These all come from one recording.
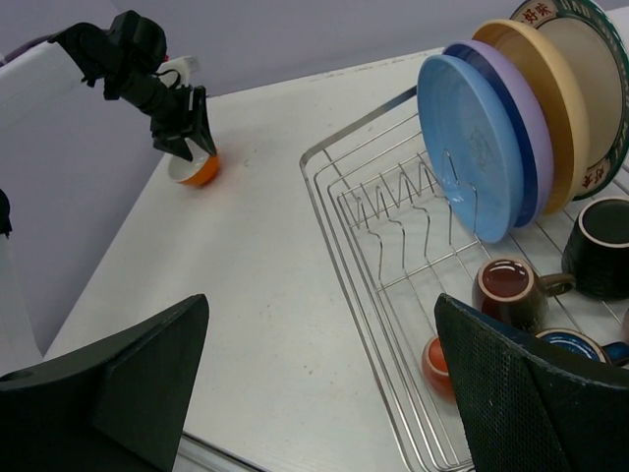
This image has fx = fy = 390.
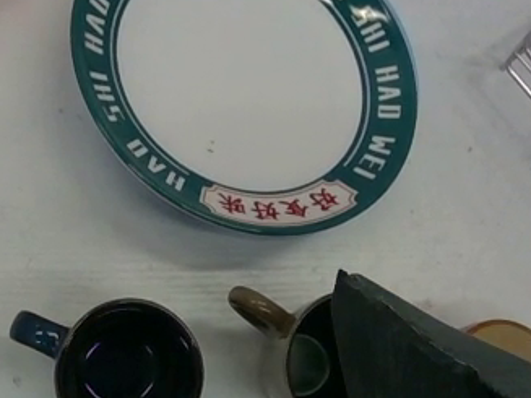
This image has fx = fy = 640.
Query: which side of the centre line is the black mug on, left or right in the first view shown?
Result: Right.
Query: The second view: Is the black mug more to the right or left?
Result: Left.
